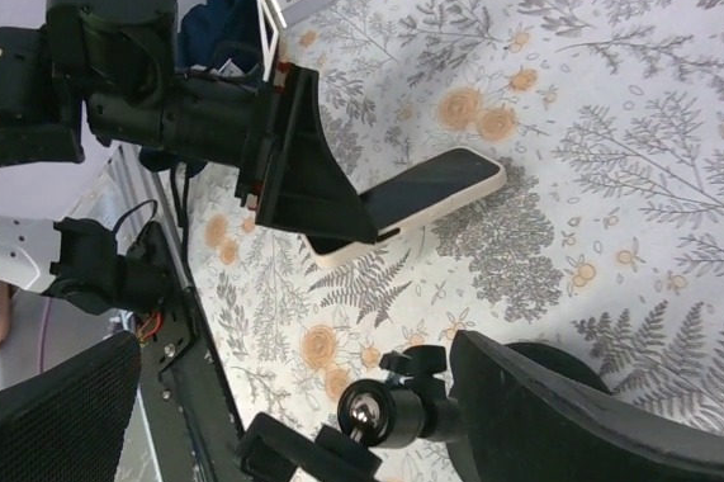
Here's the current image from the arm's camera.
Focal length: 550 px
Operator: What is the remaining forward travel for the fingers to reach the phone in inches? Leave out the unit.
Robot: 8.7
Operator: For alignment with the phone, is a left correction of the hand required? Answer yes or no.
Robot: no
